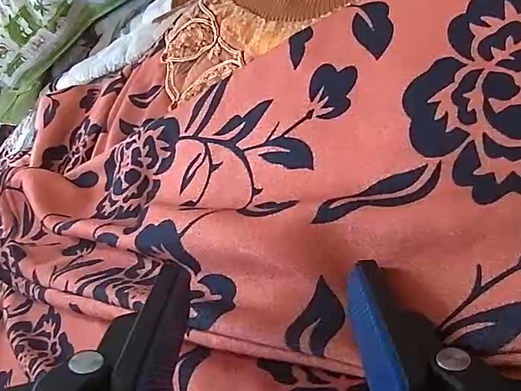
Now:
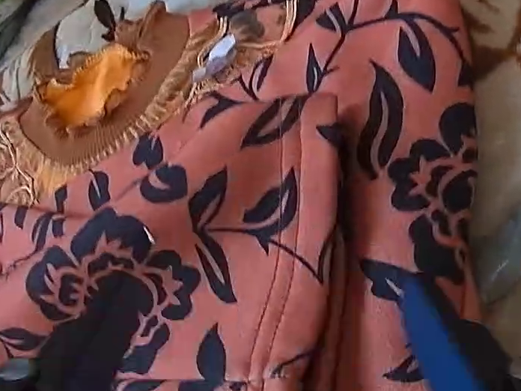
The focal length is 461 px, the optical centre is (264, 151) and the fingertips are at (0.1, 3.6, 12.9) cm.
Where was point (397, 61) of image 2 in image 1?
out of view
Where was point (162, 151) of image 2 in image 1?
out of view
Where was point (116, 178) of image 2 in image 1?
[402, 2]
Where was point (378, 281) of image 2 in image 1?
out of view
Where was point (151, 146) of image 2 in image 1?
out of view
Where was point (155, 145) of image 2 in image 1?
out of view
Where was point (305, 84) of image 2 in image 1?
out of view
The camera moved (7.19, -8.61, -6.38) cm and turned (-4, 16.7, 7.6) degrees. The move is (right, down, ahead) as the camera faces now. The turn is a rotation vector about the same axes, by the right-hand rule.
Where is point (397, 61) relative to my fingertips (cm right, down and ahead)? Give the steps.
In image 1: out of view, so can't triangulate
Estimated depth ≈ 16.0 cm
Right of the camera ≈ 4.8 cm
Down from the camera ≈ -3.3 cm
Offset = (right, down, depth) - fingertips = (4.8, -3.3, 16.0) - (0.1, 3.6, 12.9) = (4.7, -6.9, 3.1) cm
Between the fingers? no
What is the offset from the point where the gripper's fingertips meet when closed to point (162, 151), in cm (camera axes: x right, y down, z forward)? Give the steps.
In image 1: out of view, so can't triangulate
Estimated depth ≈ 21.8 cm
Right of the camera = (x - centre x) · depth / focal length = (162 - 264) · 21.8 / 461 = -4.8 cm
Down from the camera = (y - centre y) · depth / focal length = (151 - 151) · 21.8 / 461 = 0.0 cm
Offset = (right, down, depth) - fingertips = (-4.8, 0.0, 21.8) - (0.1, 3.6, 12.9) = (-4.9, -3.6, 8.9) cm
Between the fingers? no
